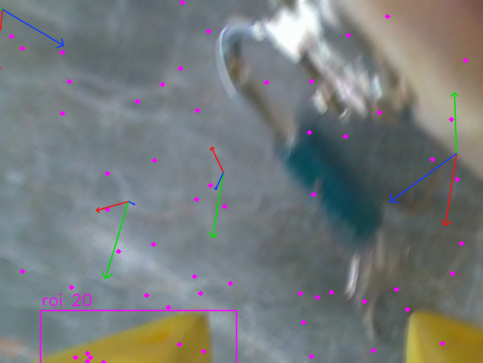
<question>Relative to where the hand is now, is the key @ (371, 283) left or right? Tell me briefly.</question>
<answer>From what I can see, right.</answer>
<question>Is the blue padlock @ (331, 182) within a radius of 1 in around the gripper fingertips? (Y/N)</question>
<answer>N.</answer>
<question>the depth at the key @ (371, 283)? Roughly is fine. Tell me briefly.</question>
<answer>About 5 in.</answer>
